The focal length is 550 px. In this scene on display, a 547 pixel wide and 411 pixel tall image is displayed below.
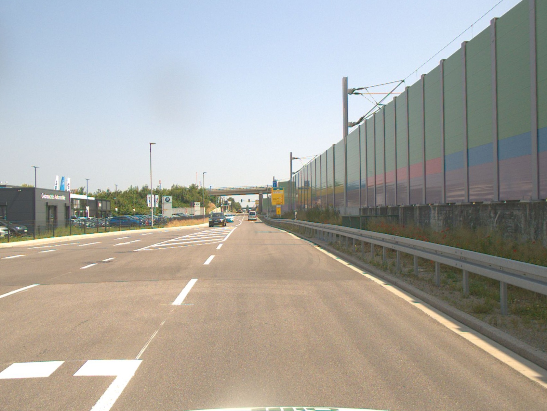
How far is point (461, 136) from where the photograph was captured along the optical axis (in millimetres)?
17127

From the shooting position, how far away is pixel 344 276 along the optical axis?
12116 mm

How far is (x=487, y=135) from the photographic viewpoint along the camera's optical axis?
15.4 meters

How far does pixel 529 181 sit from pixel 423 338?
26.7 ft

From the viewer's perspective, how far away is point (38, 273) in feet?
44.1

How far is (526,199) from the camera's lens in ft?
41.8

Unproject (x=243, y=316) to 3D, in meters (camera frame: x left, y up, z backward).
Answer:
(0.41, -1.45, -7.60)

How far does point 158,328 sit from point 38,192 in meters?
46.5

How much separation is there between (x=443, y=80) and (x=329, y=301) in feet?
39.8

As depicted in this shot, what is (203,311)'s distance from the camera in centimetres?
797

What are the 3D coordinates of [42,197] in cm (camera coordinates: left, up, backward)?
(2101, 72, -4988)

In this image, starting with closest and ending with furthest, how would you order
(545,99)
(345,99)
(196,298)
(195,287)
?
1. (196,298)
2. (195,287)
3. (545,99)
4. (345,99)

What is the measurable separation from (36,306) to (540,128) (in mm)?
11032

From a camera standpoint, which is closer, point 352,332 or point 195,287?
point 352,332

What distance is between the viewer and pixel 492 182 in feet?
49.5

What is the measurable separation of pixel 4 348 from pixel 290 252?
1332cm

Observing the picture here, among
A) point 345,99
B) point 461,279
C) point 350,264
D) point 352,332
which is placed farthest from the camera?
point 345,99

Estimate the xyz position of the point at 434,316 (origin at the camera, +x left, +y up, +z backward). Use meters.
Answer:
(-2.23, -1.48, -7.72)

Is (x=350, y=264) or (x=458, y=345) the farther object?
(x=350, y=264)

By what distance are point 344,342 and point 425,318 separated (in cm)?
179

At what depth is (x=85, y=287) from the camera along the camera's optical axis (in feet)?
35.4

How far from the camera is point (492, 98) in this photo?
15.0 meters

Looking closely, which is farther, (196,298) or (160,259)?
(160,259)
